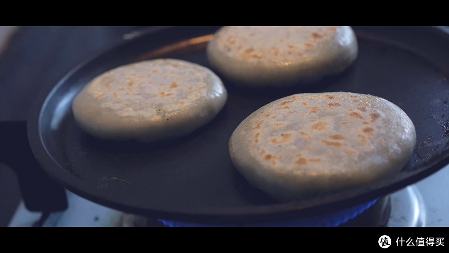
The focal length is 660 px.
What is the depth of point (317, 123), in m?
0.380
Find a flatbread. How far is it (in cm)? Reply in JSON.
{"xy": [321, 143], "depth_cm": 36.3}
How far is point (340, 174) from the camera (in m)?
0.344
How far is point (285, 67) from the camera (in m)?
0.447
